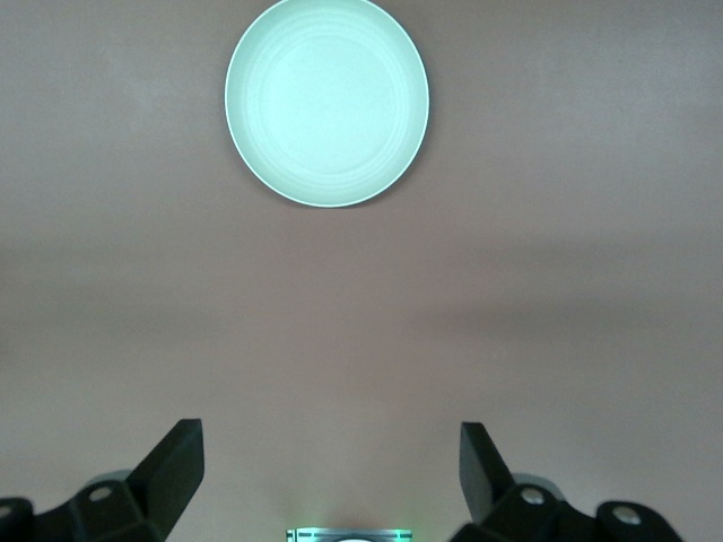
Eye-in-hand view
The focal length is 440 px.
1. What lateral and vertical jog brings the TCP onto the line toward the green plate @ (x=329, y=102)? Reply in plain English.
To face the green plate @ (x=329, y=102) head-on, the hand should translate 2.6cm left and 21.6cm up.
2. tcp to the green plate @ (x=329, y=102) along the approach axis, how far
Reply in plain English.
The green plate @ (x=329, y=102) lies ahead of the gripper tips, along the gripper axis, by 36.8cm.
